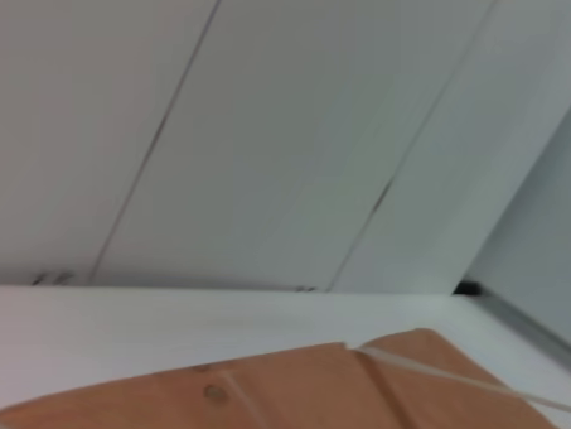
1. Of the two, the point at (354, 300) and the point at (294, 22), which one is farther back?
I think the point at (354, 300).
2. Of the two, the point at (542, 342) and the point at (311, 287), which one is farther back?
I think the point at (542, 342).
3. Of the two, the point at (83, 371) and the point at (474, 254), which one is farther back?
I think the point at (474, 254).
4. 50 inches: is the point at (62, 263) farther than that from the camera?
No.
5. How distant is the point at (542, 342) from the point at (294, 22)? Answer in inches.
The distance is about 24.3 inches.
